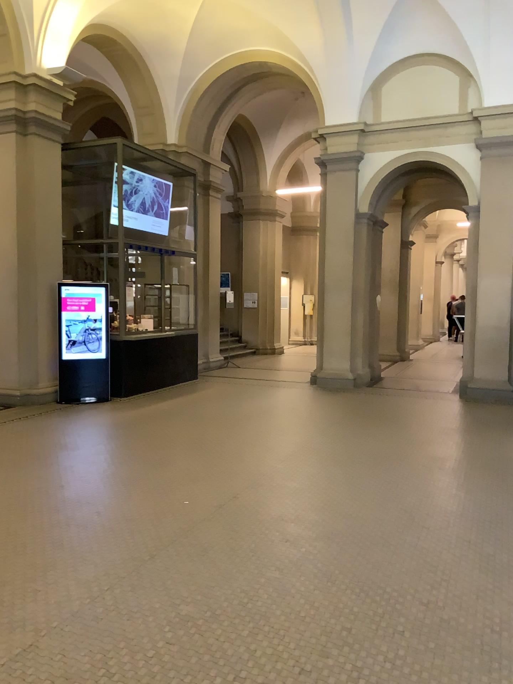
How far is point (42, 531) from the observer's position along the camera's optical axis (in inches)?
148

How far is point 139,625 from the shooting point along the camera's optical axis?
274 cm

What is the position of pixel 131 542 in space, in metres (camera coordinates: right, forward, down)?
(-0.79, 3.62, 1.33)

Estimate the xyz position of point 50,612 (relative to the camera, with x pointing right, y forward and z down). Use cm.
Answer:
(-102, 282, 138)

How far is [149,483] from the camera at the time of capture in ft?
15.4

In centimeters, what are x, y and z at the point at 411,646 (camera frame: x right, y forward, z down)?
(72, 260, 143)

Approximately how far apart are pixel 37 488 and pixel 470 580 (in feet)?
10.6

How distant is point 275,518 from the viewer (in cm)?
404

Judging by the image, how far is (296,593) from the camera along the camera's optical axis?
10.0 feet

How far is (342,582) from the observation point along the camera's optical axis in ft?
10.4

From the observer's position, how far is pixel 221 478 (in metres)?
4.86

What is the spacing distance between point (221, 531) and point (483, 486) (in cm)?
225

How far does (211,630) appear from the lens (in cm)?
271

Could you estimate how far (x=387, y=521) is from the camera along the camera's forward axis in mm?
4012
